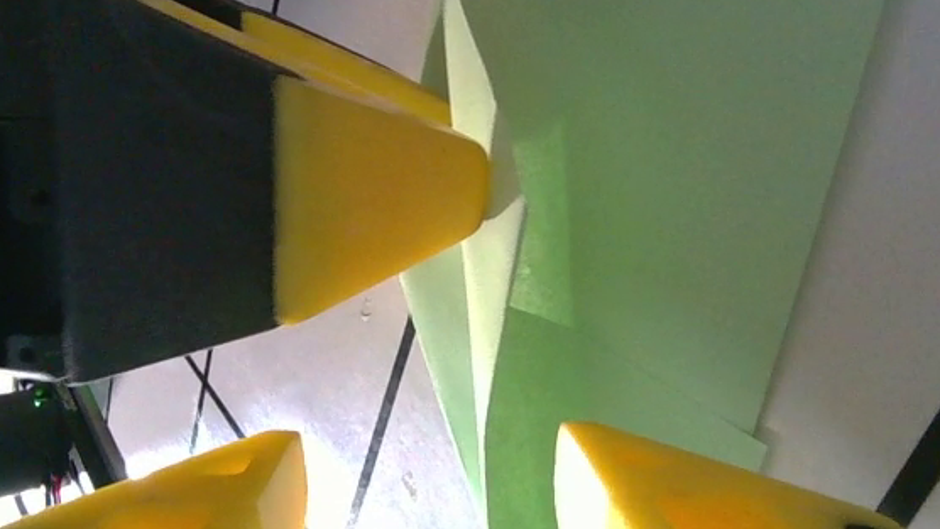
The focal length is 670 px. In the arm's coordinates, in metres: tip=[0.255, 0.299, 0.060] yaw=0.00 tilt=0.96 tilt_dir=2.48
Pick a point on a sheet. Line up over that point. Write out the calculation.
Sheet: pixel (683, 56)
Going straight down, the gripper lands at: (625, 403)
Gap right in the image ≈ 0.017 m
Gap up in the image ≈ 0.062 m
Image right, in the arm's axes = (cos(yaw), sin(yaw)) = (cos(0.00), sin(0.00)) = (1.000, 0.000)
Image up, in the arm's axes = (-sin(yaw), cos(yaw)) = (0.000, 1.000)
Move = gap right · image right + gap up · image up = 0.017 · (1.000, 0.000) + 0.062 · (0.000, 1.000) = (0.017, 0.062) m
Target = tip + move = (0.255, 0.299) + (0.017, 0.062) = (0.272, 0.361) m
Distance to move = √(0.017² + 0.062²) = 0.064 m
Already lined up (within 0.02 m)? 0.064 ≥ 0.02, so no
